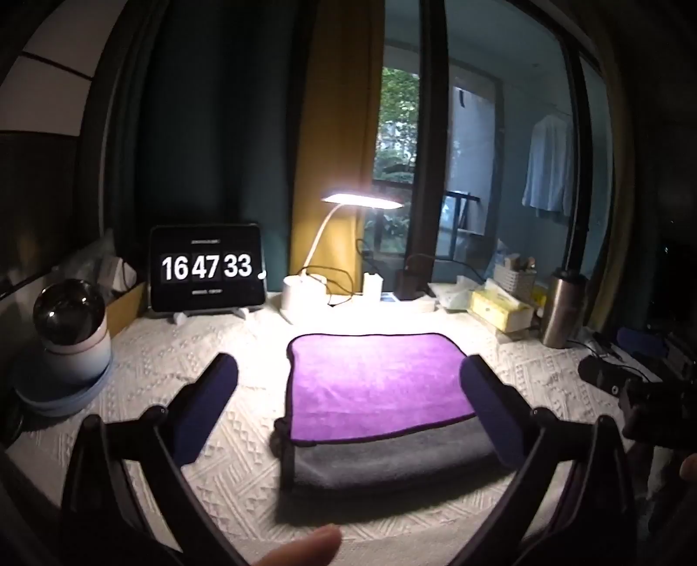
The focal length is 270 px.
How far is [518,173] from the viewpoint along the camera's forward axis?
6.159 feet

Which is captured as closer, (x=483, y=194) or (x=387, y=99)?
(x=387, y=99)

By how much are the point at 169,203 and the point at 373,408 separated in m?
0.574

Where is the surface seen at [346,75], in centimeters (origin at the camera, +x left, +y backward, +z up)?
(0.1, -43.3, 42.5)

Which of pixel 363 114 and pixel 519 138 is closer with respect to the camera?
pixel 363 114

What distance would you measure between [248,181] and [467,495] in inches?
24.93

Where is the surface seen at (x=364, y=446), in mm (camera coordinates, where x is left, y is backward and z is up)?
(-18, -239, -172)

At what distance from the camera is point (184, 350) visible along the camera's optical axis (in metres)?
0.362

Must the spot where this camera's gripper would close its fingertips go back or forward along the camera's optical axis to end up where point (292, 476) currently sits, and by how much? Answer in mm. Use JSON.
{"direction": "forward", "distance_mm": 48}

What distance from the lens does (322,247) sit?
22.65 inches

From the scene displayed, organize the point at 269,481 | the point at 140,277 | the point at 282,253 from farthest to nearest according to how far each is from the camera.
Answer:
the point at 282,253, the point at 140,277, the point at 269,481

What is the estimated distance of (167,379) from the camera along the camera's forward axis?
11.41 inches

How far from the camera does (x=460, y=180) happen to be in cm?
255.0

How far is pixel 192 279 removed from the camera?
47.0 centimetres

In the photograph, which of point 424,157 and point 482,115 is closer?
point 424,157

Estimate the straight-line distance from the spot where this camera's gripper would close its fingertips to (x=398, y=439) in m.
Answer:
0.190

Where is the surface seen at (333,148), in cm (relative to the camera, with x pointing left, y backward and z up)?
(2.7, -49.7, 27.0)

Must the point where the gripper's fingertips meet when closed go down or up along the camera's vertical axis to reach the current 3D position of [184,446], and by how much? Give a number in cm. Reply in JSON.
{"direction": "down", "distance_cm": 1.8}

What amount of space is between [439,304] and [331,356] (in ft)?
1.240

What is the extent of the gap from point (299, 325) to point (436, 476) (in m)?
0.365

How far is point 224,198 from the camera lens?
523 millimetres

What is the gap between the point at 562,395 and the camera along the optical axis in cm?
29.8

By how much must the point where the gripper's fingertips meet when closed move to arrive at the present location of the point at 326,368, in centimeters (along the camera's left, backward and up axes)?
(3.0, -24.8, -9.4)

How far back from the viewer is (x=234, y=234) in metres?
0.530

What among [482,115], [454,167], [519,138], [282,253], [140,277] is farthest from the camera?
[454,167]

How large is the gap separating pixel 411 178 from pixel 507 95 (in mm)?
2226

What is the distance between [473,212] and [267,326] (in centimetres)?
249.0
